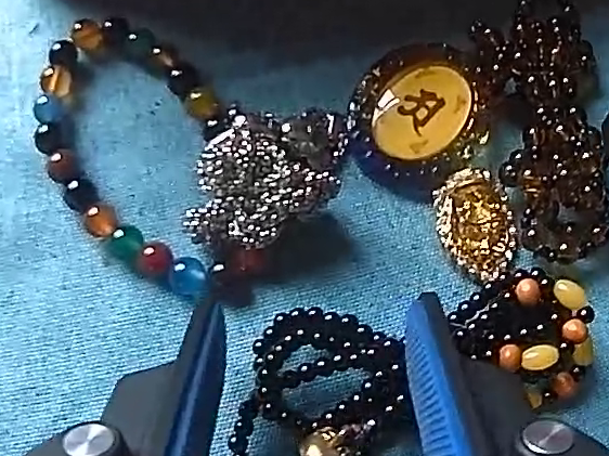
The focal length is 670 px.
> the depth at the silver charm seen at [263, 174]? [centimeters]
13.9 centimetres
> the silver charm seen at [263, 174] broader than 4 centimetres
No
